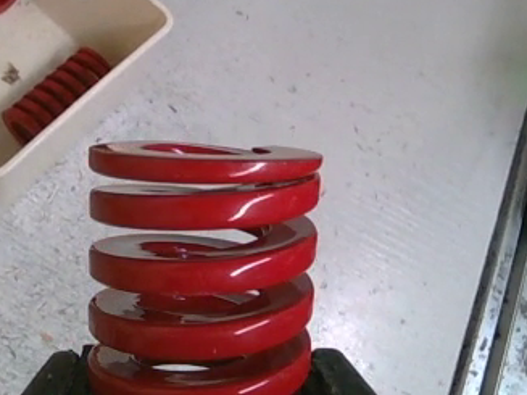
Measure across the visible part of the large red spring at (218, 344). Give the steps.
Actual size: about 2.8 cm
Edge pixels: (100, 343), (309, 346)
Apparent size = sqrt((309 - 100)^2 + (346 - 343)^2) = 209 px
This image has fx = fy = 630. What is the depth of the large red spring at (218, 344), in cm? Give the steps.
Distance from the camera = focal length * actual size / apparent size = 630 * 2.8 / 209 = 8.4 cm
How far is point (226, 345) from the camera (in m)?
0.077
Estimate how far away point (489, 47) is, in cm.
41.4
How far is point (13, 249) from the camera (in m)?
0.295
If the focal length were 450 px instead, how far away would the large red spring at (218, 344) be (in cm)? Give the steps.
Distance from the camera = focal length * actual size / apparent size = 450 * 2.8 / 209 = 6.0 cm
